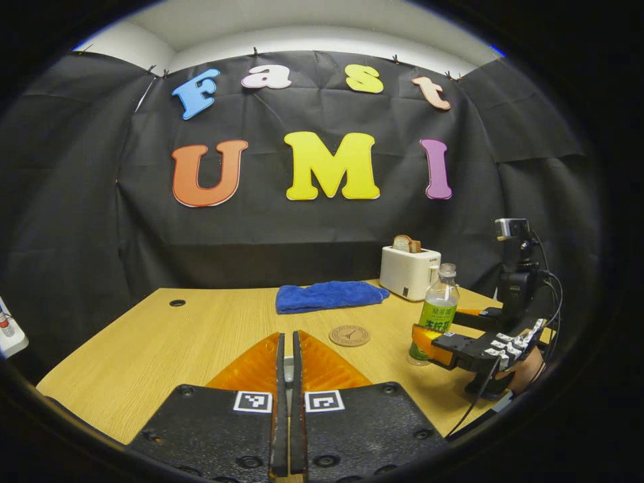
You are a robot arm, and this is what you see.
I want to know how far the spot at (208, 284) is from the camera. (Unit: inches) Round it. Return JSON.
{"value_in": 27}
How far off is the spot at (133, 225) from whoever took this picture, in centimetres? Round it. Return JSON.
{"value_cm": 60}
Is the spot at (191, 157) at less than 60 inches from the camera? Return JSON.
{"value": true}
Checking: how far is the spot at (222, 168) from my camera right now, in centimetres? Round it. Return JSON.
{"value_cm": 69}
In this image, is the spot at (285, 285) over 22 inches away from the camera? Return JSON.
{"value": true}
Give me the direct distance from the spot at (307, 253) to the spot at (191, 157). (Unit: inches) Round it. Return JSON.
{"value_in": 24}
